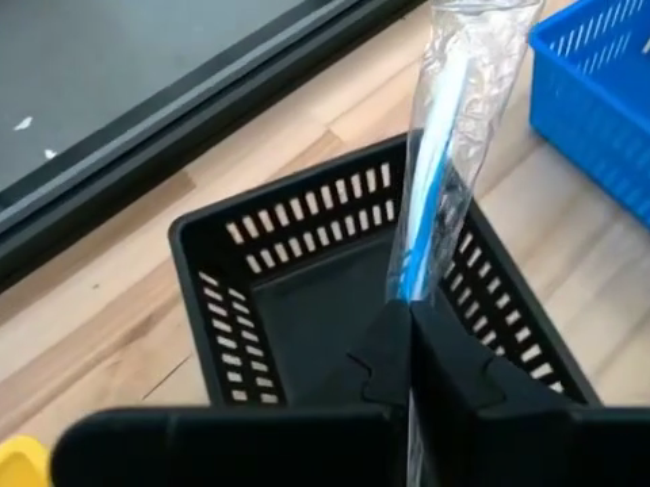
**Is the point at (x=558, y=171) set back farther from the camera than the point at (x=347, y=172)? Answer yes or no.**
Yes

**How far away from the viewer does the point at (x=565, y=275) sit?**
Approximately 19.8 centimetres

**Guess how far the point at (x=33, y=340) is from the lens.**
Approximately 22.0 centimetres

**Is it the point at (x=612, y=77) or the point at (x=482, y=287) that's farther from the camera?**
The point at (x=612, y=77)

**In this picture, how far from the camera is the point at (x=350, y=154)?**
Approximately 17.6 centimetres

